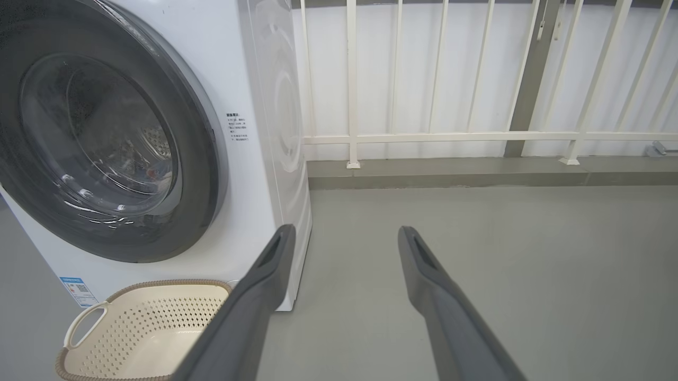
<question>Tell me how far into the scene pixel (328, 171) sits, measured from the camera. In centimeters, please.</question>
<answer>133.4 cm</answer>
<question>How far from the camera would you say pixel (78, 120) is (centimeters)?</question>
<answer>51.4 cm</answer>
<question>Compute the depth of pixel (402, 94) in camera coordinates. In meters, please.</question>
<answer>1.245 m</answer>
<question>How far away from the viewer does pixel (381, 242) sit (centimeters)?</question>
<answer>88.3 cm</answer>
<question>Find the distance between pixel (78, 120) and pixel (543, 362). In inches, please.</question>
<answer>41.5 in</answer>
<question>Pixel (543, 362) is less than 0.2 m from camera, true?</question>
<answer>no</answer>
